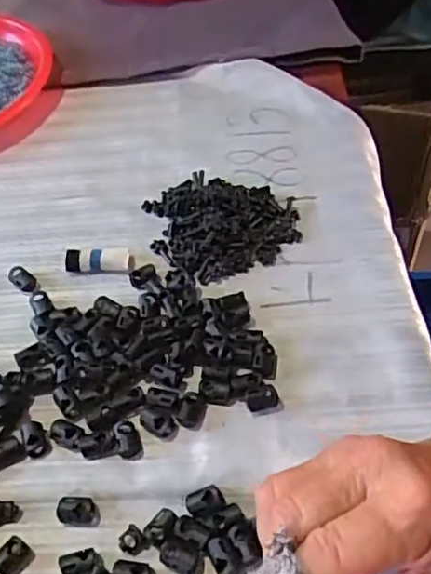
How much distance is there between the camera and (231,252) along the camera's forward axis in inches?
17.38

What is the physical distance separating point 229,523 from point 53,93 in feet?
1.45

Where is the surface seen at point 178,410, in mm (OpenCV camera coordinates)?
(-23, 75, 364)

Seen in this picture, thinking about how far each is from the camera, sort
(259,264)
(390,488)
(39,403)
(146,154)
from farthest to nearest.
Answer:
(146,154) → (259,264) → (39,403) → (390,488)

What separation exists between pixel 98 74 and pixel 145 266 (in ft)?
0.84

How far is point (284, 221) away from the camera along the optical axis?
0.46 meters

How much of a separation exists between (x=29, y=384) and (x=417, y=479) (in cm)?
25.1

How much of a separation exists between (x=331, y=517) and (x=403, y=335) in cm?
18.8

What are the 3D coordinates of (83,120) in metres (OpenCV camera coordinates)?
(-0.124, -0.156, 0.563)

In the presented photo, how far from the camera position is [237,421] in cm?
36.6

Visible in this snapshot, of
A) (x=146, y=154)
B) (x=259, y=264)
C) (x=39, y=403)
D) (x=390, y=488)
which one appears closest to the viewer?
(x=390, y=488)

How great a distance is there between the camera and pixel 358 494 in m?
0.23

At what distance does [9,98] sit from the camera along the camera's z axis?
569mm

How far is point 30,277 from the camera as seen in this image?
0.44 metres

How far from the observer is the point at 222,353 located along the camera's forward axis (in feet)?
1.25

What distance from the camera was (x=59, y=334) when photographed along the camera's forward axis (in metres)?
0.41

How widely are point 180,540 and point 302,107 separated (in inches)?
14.54

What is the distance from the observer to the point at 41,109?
0.57 metres

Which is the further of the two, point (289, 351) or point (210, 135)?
point (210, 135)

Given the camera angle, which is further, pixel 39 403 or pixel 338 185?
pixel 338 185

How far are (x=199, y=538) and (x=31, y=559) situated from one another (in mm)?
94

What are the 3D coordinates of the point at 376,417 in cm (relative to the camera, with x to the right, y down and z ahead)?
(9.6, 7.8, 36.1)

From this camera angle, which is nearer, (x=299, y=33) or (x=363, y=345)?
(x=363, y=345)
